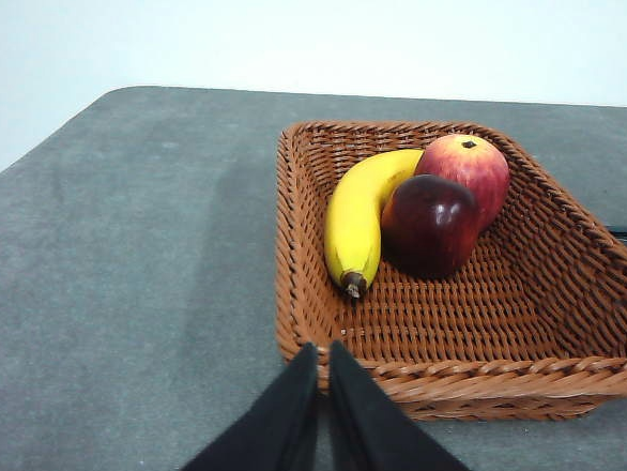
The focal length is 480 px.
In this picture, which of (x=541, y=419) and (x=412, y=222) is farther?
(x=412, y=222)

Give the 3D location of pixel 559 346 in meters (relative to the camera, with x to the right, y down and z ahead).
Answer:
(0.142, 0.064, 0.278)

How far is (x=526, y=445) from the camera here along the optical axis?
9.18 inches

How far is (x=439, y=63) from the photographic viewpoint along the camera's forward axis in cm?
69.4

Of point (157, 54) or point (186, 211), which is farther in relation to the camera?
point (157, 54)

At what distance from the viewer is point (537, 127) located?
24.56 inches

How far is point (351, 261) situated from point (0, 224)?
287 mm

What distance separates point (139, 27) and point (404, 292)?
0.563 m

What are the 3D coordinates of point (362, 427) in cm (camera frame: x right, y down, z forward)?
(0.8, 3.2, 8.1)

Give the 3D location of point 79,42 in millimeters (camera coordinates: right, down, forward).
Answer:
(-322, -267, 683)

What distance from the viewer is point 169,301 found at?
317 millimetres

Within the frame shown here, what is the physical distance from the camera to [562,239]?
30.5 centimetres

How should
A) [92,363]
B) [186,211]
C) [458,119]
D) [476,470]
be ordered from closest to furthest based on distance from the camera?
[476,470]
[92,363]
[186,211]
[458,119]

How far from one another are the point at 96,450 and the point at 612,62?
2.559 feet

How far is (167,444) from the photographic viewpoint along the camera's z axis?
0.229m

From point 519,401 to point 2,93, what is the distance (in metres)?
0.791

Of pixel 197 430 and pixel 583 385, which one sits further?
pixel 197 430

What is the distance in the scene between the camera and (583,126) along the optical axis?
0.633 metres

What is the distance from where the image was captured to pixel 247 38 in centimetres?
67.8

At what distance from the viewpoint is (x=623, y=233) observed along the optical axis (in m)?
0.400

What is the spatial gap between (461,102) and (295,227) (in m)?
0.524

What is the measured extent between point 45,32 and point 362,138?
0.513 metres

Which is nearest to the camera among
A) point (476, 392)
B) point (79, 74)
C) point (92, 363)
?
point (476, 392)
